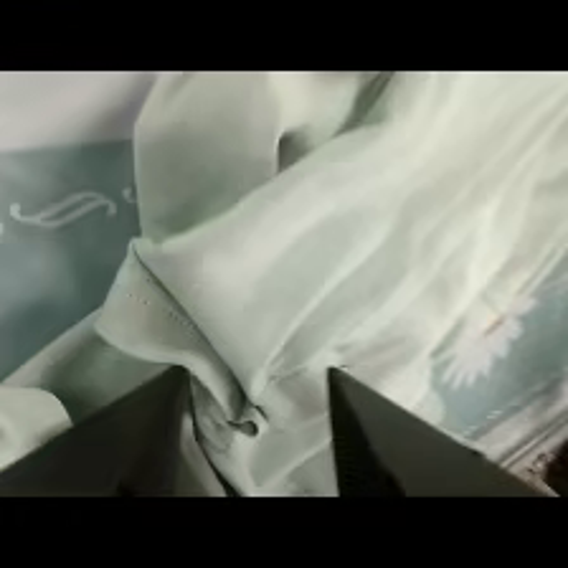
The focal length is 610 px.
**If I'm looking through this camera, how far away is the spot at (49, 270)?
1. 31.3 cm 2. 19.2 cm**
2

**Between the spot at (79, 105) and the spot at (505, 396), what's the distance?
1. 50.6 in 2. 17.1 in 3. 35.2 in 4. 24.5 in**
2

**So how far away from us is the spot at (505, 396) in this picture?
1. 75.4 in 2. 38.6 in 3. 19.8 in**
3

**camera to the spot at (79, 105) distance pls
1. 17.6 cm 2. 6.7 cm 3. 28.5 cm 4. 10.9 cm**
1

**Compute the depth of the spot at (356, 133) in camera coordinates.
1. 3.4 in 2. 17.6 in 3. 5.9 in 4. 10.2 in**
4

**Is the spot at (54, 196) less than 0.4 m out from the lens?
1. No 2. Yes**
2

